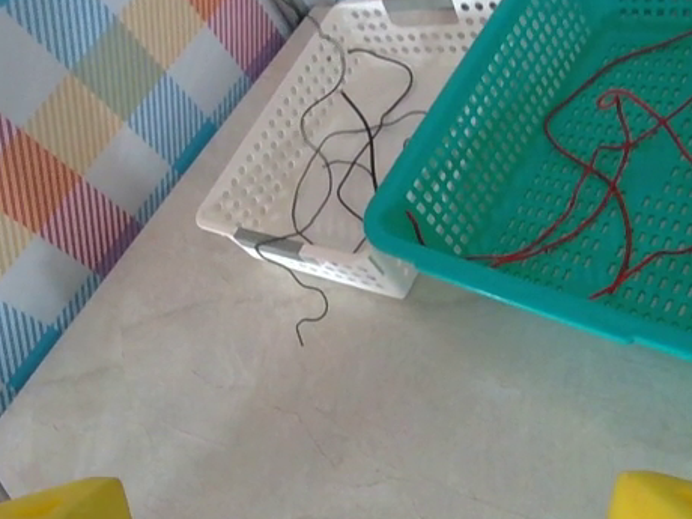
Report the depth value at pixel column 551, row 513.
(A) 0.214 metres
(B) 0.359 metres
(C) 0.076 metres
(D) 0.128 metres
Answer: B
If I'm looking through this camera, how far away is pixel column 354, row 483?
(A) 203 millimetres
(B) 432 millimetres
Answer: B
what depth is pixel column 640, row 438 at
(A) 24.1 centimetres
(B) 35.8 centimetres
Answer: B
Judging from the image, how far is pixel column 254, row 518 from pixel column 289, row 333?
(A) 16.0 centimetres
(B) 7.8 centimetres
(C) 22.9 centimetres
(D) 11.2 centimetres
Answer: A
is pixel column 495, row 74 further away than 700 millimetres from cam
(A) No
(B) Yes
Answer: A
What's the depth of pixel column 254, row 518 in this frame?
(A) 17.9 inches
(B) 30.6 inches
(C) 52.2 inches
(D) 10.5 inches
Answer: A
